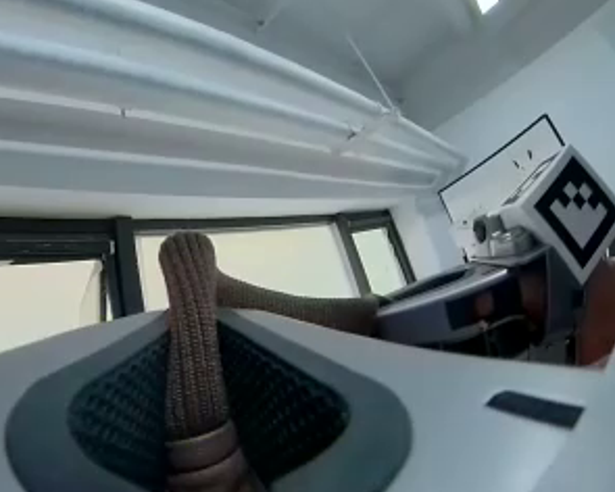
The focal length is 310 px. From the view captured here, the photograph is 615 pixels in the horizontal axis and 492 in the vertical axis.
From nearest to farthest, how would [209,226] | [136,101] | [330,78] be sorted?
[136,101] → [209,226] → [330,78]

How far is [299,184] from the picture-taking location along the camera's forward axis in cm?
175.3

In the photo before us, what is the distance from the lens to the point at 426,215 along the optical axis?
3047 millimetres

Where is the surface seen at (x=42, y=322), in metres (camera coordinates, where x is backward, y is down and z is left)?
(-0.967, 0.367, 0.980)

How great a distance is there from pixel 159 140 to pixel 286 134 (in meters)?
0.576

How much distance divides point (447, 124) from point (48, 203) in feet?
12.519

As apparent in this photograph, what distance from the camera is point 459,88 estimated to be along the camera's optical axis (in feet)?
10.829

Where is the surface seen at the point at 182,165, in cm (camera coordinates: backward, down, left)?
(-116.8, -31.4, 49.3)

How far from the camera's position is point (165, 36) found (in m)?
0.598

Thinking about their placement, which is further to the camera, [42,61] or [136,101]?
[136,101]

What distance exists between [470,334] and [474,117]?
3.792 metres

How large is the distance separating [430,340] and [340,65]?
3.090 m

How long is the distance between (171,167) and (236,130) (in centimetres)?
33.6

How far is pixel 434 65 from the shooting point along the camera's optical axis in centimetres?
338.8

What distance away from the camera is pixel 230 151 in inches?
54.49

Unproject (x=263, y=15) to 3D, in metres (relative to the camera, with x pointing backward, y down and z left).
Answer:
(-1.918, -1.669, 0.221)

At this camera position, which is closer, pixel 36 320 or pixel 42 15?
pixel 42 15

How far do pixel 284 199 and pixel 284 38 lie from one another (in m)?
1.446

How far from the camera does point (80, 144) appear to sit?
82.6 cm

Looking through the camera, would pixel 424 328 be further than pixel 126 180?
No

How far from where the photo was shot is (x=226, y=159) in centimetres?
135.6

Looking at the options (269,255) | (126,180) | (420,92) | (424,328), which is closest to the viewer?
(424,328)

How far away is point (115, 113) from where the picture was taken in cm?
83.2
